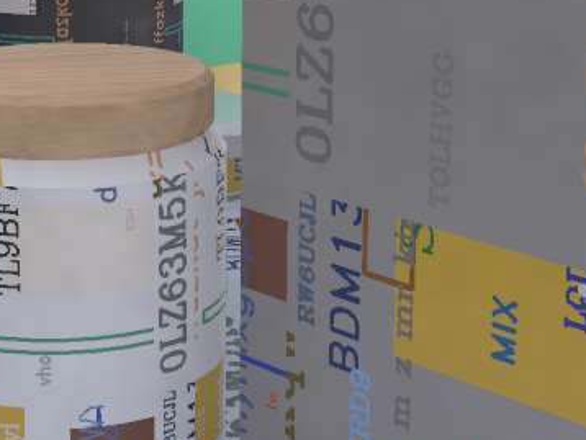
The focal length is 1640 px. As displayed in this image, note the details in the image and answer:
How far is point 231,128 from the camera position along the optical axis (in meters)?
0.694

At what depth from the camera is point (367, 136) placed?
14.22 inches

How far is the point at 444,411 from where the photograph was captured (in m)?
0.360

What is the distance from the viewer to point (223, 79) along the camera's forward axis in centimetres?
84.1

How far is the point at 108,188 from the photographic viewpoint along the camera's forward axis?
0.373 metres

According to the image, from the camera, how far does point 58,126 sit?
369 mm

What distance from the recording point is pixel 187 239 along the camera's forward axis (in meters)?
0.390

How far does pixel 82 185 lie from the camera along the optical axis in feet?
1.218

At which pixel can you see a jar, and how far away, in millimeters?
(66, 291), 377 millimeters
